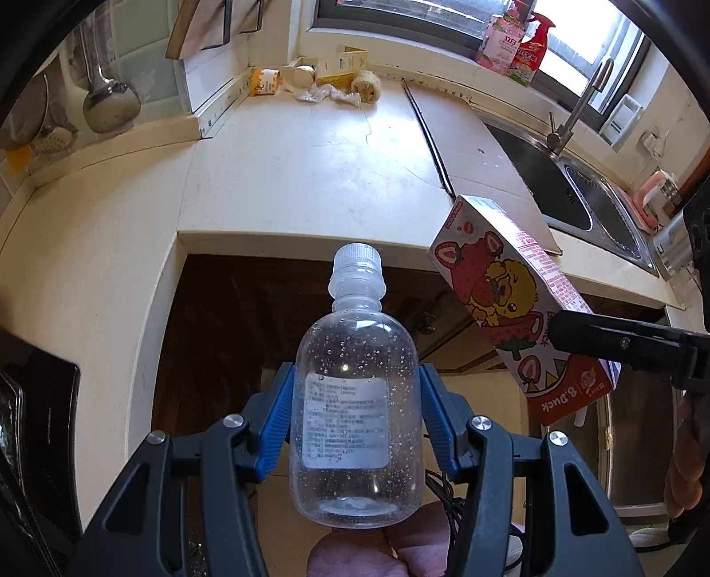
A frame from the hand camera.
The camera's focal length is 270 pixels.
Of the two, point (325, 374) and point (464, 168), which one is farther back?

point (464, 168)

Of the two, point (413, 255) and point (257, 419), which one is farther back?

point (413, 255)

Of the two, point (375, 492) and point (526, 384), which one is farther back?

point (526, 384)

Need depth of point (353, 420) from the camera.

8.7 cm

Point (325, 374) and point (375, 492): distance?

4.6 cm

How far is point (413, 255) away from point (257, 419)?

23.3 cm

